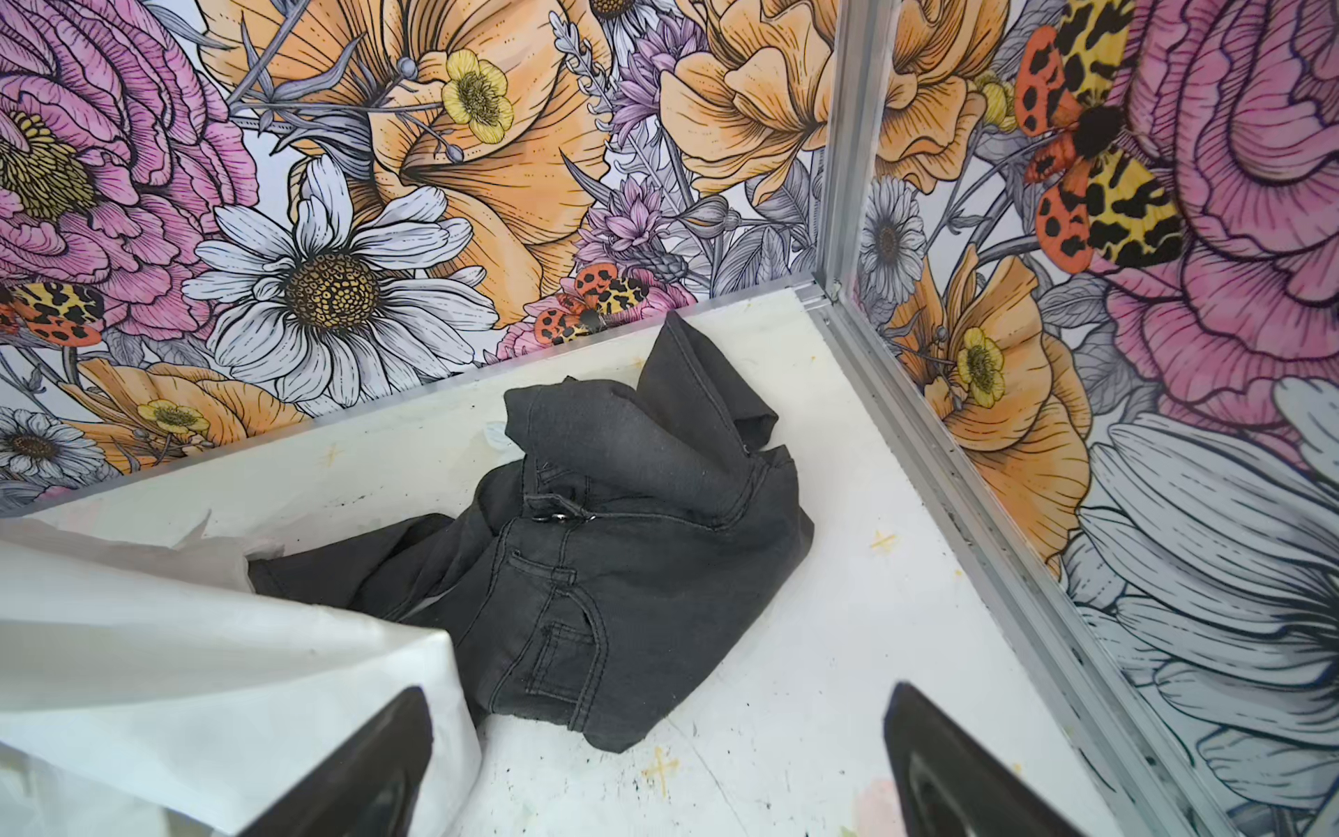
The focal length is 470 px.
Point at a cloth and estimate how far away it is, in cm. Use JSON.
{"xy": [621, 550], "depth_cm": 36.0}
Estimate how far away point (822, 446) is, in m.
0.432
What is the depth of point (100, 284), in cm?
46.1
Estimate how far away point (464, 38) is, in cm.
38.2
